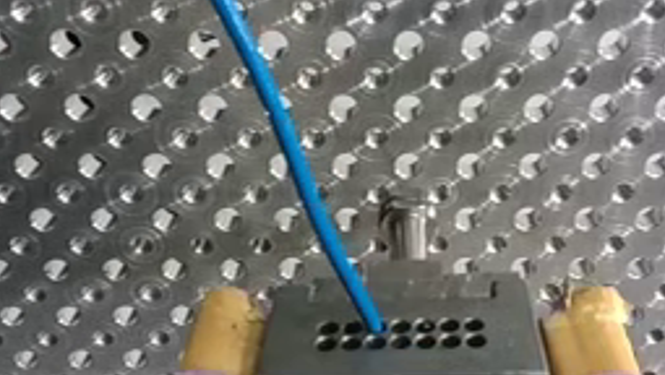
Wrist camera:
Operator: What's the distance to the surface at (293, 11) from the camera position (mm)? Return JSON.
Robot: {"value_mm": 226}
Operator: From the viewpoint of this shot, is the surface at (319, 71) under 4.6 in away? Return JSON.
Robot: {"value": false}
